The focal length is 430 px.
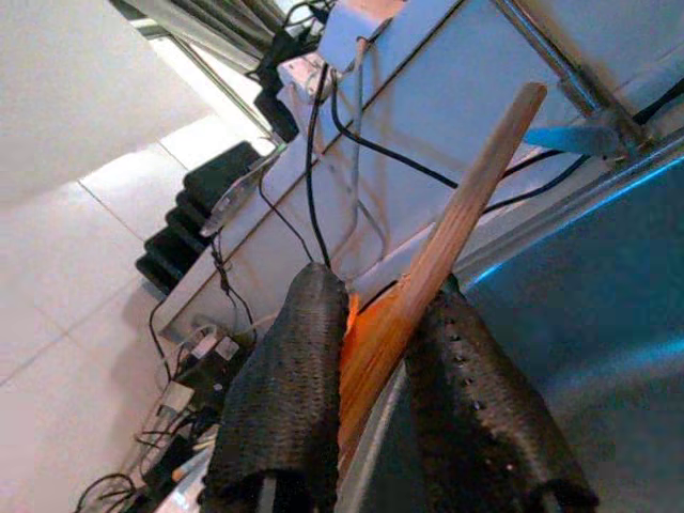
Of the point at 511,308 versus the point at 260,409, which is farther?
the point at 511,308

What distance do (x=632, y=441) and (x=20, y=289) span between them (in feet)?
3.235

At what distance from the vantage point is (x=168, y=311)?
882mm

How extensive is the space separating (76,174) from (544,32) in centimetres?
101.3

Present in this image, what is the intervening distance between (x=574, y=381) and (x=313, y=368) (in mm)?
445

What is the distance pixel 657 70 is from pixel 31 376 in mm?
1001

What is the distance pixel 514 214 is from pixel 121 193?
93.0 cm

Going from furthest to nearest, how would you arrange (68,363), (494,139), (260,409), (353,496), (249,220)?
(68,363) → (249,220) → (353,496) → (494,139) → (260,409)

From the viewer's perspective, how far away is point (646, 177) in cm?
33.2

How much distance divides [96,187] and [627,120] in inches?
41.22

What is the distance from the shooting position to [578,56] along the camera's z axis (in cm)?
37.8

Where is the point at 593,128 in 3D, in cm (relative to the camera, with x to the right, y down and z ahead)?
(20.0, -9.7, 33.8)

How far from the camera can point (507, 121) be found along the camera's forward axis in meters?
0.127

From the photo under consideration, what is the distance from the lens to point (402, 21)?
39.4cm

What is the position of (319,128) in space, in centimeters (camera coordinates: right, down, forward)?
(-2.6, -14.2, 49.5)

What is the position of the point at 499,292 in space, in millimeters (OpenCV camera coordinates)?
(156, 40, 425)

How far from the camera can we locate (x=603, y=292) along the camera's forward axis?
38.5 cm

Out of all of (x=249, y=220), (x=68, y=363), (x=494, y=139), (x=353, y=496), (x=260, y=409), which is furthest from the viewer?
(x=68, y=363)

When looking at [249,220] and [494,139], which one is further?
[249,220]

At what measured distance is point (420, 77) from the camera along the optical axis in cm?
42.7

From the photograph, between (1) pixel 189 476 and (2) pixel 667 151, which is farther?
(1) pixel 189 476

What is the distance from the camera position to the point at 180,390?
30.33 inches

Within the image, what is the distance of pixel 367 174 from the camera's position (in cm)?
51.2
